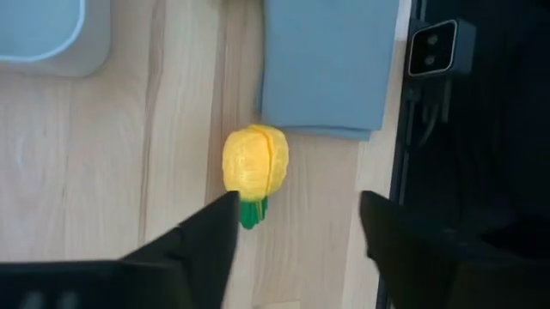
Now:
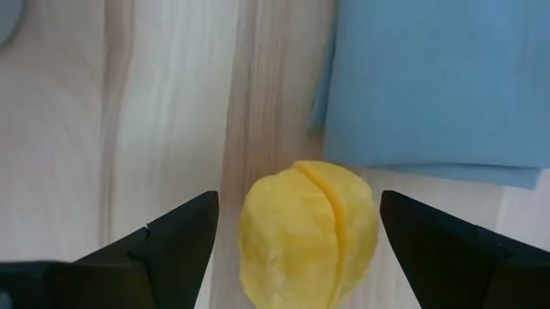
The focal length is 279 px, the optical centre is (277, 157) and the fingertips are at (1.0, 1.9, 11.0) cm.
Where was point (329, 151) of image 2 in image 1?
[264, 120]
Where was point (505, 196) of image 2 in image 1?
[360, 147]
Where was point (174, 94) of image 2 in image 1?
[184, 92]
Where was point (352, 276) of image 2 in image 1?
[277, 175]
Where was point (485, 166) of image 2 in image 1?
[343, 129]
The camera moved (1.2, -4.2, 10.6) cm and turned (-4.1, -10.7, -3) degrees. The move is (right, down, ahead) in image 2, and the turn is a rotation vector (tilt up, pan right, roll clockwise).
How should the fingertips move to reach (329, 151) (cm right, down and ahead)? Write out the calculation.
Same point in image 1: (264, 120)
Lens distortion: small
With the camera's turn undone = (264, 120) rotated by (4.1, 10.7, 3) degrees = (319, 100)
Shift in y = 100 - 151 = -51 px
Pixels from centre = 100 - 157 = -57 px
Depth = (focal length · move down - pixels from centre · move ahead) / shift = (279 · (-4.2) - (-57) · 10.6) / (-51) = (-1171.8 - (-604.2)) / (-51) = -567.6 / (-51) = 11.1 cm
Right of the camera = (x - centre x) · depth / focal length = (329 - 277) · 11.1 / 279 = 2.1 cm
Down from the camera = (y - centre y) · depth / focal length = (151 - 157) · 11.1 / 279 = -0.2 cm
Offset = (right, down, depth) - fingertips = (2.1, -0.2, 11.1) - (1.0, 1.9, 11.0) = (1.1, -2.1, 0.1) cm
Between the fingers? no
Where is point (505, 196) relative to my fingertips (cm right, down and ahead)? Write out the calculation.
Same point in image 1: (360, 147)
Lens distortion: small
With the camera's turn undone = (360, 147) rotated by (4.1, 10.7, 3) degrees = (422, 131)
Shift in x = 422 - 505 = -83 px
Pixels from centre = 422 - 277 = 145 px
Depth = (focal length · move right - pixels from centre · move ahead) / shift = (279 · 1.2 - 145 · 10.6) / (-83) = (334.8 - 1537) / (-83) = -1202.2 / (-83) = 14.5 cm
Right of the camera ≈ 12.0 cm
Down from the camera ≈ 2.1 cm
Offset = (right, down, depth) - fingertips = (12.0, 2.1, 14.5) - (1.0, 1.9, 11.0) = (11.0, 0.2, 3.5) cm
Between the fingers? no
